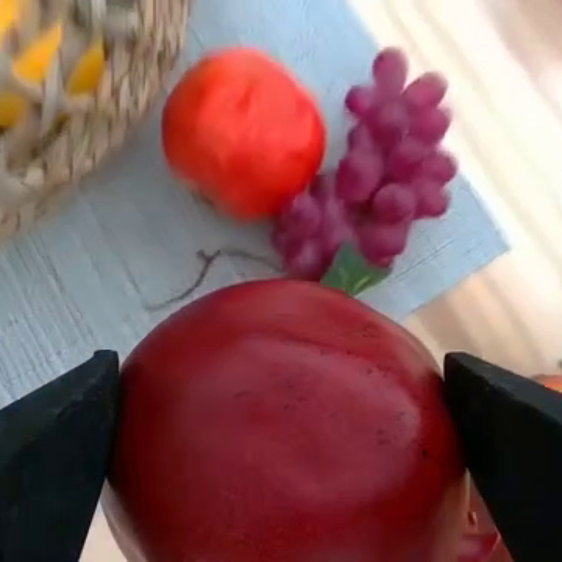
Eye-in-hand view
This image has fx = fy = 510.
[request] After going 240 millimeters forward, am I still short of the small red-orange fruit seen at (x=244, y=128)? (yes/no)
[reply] no
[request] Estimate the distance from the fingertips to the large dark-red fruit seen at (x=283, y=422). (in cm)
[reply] 2.3 centimeters
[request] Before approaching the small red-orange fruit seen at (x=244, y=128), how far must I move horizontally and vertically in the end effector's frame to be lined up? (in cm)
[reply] left by 0.9 centimeters, up by 4.3 centimeters
